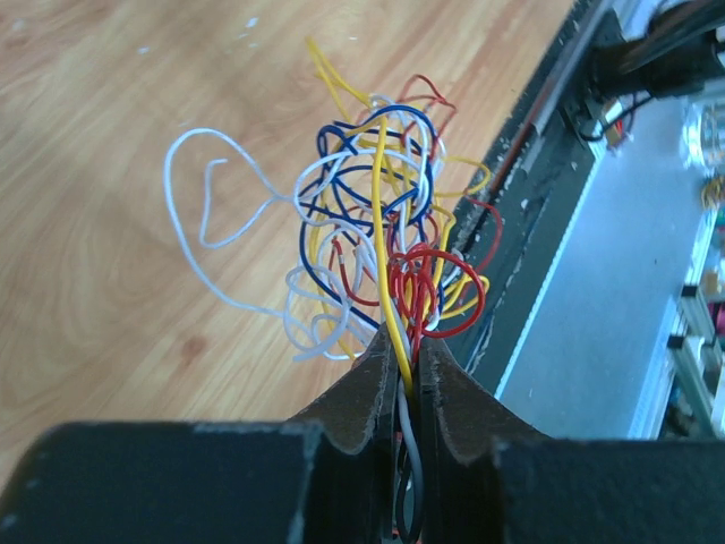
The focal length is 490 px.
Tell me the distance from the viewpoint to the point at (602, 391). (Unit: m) Roughly 0.62 m from the viewpoint.
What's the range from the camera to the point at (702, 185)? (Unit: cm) Roughly 88 cm from the viewpoint.
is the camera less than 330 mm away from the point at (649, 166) no
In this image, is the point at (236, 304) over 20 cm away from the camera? yes
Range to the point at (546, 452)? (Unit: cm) Close to 3 cm.
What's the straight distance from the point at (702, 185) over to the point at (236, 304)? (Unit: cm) It comes to 96 cm.
